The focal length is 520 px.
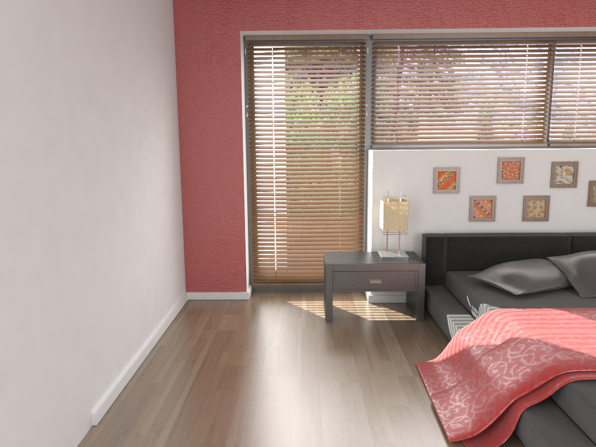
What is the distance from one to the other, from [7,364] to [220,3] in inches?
120

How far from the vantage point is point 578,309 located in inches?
112

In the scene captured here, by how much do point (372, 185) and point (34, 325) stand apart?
2682 millimetres

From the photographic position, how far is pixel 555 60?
4.07m

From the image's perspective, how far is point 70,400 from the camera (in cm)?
215

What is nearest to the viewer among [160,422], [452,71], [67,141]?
[67,141]

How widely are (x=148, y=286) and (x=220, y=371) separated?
0.73 m

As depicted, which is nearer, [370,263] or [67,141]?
[67,141]

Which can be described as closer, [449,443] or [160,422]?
[449,443]

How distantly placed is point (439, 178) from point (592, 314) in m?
1.53

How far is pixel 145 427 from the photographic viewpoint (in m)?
2.35

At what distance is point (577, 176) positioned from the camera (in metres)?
3.93

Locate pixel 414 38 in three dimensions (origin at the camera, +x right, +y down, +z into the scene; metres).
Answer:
(0.92, -1.46, 4.09)

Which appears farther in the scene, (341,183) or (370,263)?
(341,183)

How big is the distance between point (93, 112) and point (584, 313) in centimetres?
273

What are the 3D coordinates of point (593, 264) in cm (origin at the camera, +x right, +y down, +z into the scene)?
(189, 26, 330)

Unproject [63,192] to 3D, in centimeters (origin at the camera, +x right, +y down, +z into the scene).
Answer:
(-95, -12, 210)

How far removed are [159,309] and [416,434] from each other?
6.25 ft

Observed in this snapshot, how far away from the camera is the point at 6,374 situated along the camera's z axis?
1690 mm

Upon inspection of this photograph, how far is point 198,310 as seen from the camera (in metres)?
3.96

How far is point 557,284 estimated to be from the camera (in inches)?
129

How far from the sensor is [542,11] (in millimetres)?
3848

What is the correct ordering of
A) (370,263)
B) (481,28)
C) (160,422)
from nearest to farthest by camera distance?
(160,422) < (370,263) < (481,28)
